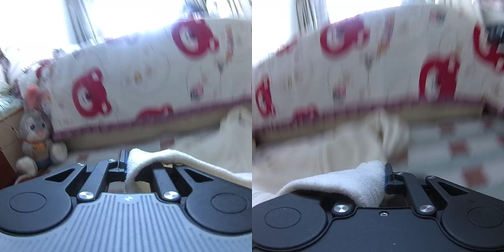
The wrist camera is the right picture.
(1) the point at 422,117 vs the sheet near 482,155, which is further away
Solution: The point at 422,117
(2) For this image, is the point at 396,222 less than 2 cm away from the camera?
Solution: No
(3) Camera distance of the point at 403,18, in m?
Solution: 0.46 m
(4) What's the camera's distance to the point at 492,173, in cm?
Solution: 28 cm
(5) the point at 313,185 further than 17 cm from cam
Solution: No
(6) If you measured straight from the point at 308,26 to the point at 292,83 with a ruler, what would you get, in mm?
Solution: 2068 mm
